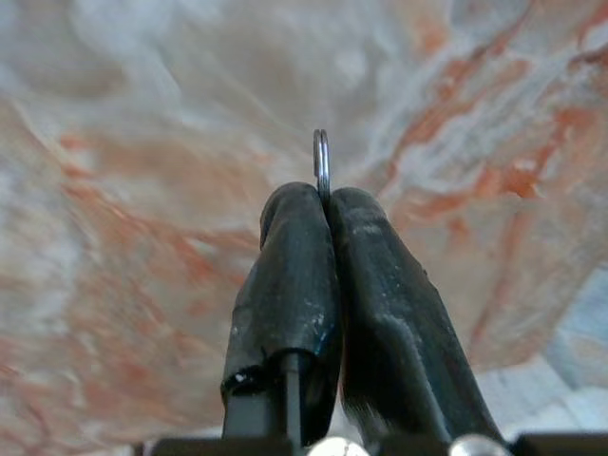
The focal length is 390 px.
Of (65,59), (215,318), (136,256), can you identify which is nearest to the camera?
(65,59)

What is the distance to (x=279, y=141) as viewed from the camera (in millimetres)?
309

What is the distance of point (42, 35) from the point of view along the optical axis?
0.773 feet

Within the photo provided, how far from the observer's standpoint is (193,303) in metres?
0.394

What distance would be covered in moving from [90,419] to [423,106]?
0.523m

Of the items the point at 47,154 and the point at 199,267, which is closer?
the point at 47,154

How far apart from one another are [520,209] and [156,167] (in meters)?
0.372

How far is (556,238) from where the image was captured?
0.466m

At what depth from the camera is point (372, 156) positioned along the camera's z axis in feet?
1.100

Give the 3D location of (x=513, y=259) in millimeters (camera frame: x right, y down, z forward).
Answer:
(259, 50, 470)

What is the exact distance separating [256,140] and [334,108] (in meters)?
0.067

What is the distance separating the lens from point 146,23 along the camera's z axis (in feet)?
0.798

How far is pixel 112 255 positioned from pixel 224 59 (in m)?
0.195

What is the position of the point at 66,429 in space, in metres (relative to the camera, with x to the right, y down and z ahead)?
(-0.292, 0.263, 0.479)

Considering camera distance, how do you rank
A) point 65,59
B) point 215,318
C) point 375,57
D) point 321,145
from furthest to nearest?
1. point 215,318
2. point 375,57
3. point 65,59
4. point 321,145

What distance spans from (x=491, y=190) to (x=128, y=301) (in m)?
0.378

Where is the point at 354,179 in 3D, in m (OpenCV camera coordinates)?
(0.047, -0.036, 0.345)

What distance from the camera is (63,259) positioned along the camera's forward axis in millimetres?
331

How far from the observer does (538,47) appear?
1.022 feet

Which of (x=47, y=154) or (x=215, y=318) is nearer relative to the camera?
(x=47, y=154)

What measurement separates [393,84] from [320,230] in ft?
0.864

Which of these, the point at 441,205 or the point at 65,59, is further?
the point at 441,205

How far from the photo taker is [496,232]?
43.2 centimetres
